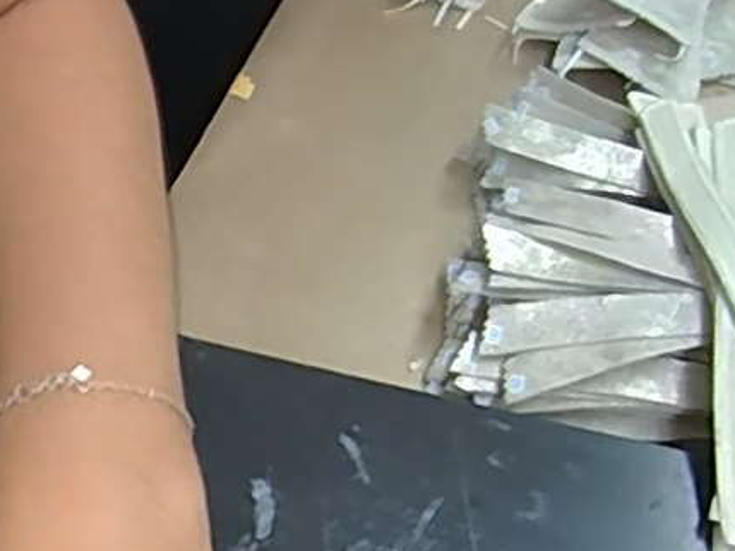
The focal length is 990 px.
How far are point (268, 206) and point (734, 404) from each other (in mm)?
210

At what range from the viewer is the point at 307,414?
35.7 cm

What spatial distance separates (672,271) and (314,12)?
26.2 centimetres

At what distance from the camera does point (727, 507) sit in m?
0.33

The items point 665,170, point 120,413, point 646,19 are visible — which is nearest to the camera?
point 120,413

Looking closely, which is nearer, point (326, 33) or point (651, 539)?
point (651, 539)

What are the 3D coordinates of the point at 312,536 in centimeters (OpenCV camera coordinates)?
(-1.7, 8.3, 32.8)

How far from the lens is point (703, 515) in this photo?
1.108 feet

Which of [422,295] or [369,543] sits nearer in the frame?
[369,543]

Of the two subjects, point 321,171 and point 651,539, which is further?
point 321,171

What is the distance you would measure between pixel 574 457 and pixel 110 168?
0.18 meters

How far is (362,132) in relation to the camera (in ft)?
1.56

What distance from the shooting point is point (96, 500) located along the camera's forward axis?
23.6 centimetres

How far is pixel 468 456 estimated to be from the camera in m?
0.35

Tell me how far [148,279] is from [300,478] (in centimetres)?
9.6

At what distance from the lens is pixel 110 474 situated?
240 mm

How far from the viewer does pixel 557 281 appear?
1.241 ft

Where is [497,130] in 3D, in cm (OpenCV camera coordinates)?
(5.8, -6.4, 43.3)

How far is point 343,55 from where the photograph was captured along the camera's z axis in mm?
521

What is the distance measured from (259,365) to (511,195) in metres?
0.13

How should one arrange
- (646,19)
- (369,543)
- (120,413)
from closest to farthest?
(120,413), (369,543), (646,19)

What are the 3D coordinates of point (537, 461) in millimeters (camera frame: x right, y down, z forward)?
(59, 64, 347)

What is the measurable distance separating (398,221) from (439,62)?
121 millimetres
